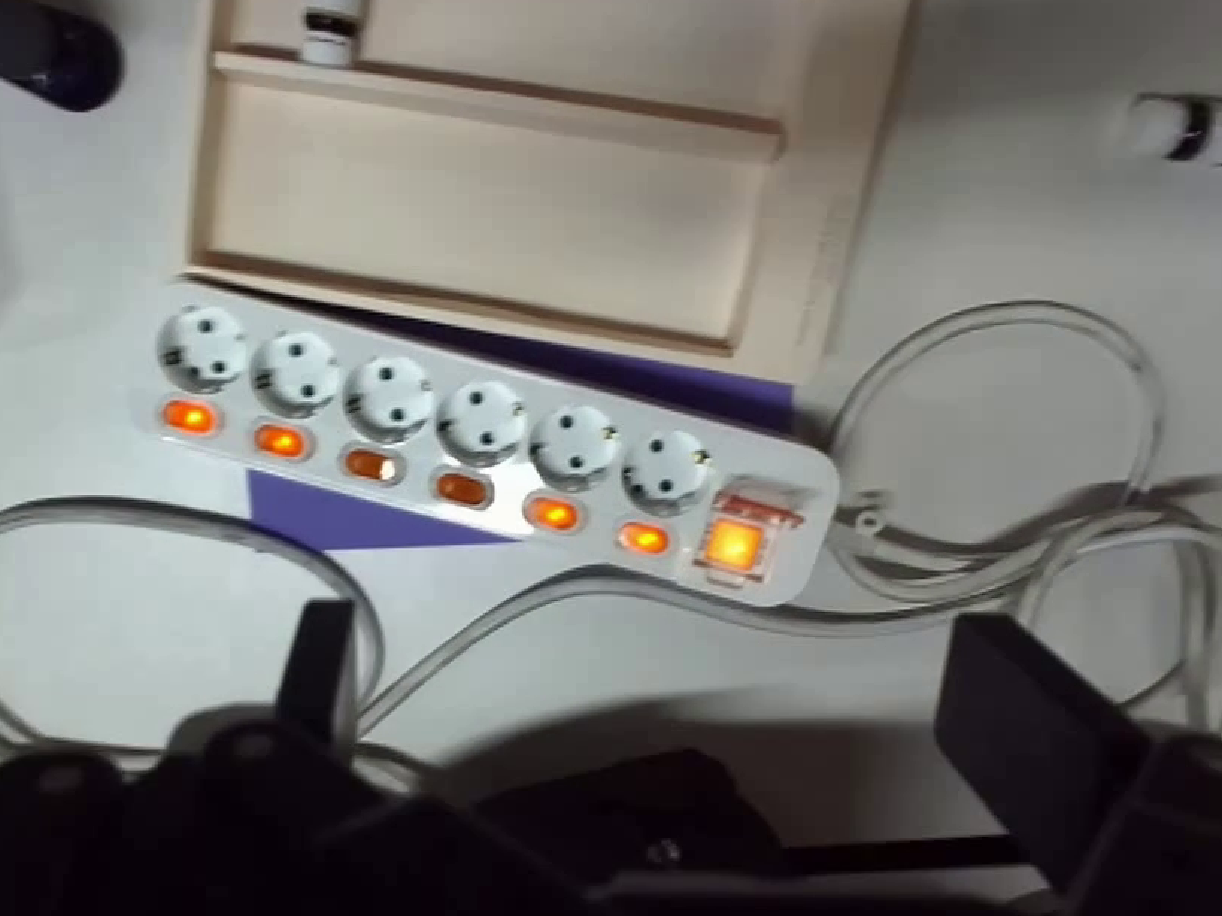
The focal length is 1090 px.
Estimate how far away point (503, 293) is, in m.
0.50
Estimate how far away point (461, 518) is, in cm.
49.0
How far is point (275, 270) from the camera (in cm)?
50.0
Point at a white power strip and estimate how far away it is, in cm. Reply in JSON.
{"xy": [687, 499], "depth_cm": 48.8}
